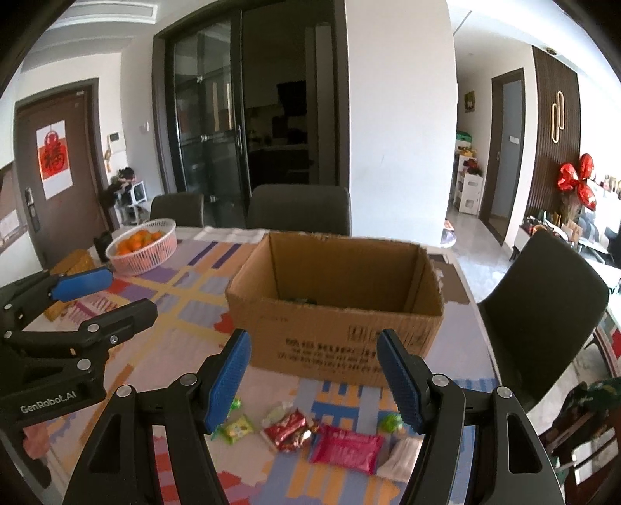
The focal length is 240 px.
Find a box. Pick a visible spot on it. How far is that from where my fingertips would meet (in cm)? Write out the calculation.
Where the fingertips would meet: pixel (316, 333), depth ≈ 12.9 cm
Box: pixel (367, 286), depth ≈ 36.8 cm
Forward = object depth − fingertip depth = 36.8 − 12.9 = 23.9 cm
Right of the fingertips ≈ 8.3 cm
Down from the fingertips ≈ -0.7 cm
Total distance = √(forward² + right² + down²) = √(23.9² + 8.3² + (-0.7)²) = 25.3 cm
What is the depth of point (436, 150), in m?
1.064
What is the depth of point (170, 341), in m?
0.359
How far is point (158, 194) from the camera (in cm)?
173.3
